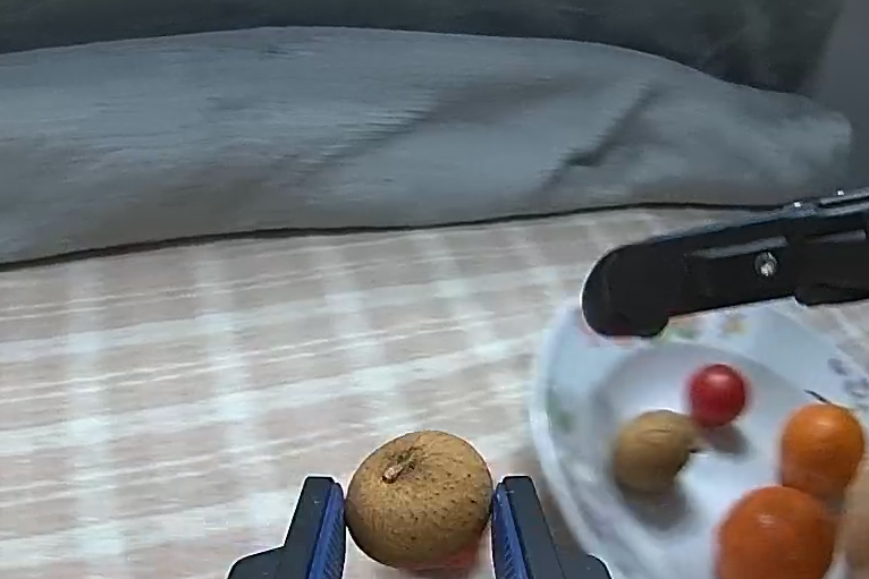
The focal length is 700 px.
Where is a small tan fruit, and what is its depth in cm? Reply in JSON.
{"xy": [416, 503], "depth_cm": 11.2}
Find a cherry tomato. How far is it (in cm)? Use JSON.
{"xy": [718, 390], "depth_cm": 24.1}
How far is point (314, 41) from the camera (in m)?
0.274
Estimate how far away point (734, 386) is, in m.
0.241
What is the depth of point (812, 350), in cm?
26.5
